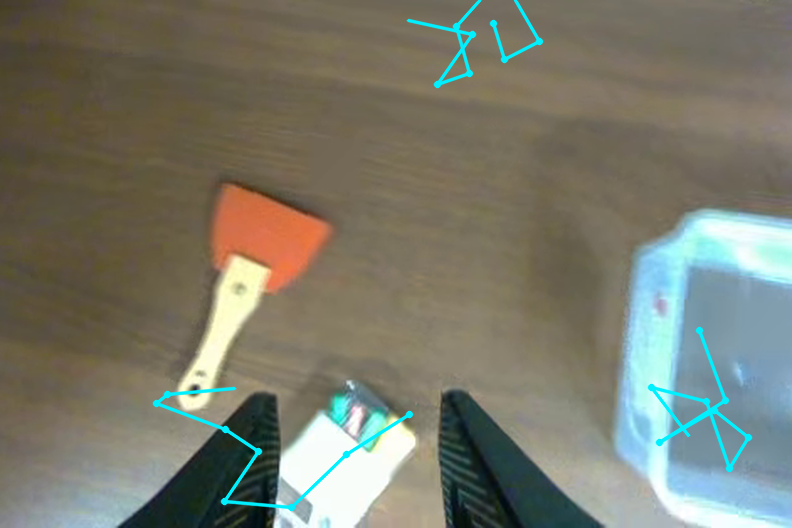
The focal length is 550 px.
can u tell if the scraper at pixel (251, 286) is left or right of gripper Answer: Left.
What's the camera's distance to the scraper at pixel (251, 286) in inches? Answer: Around 17.7 in.
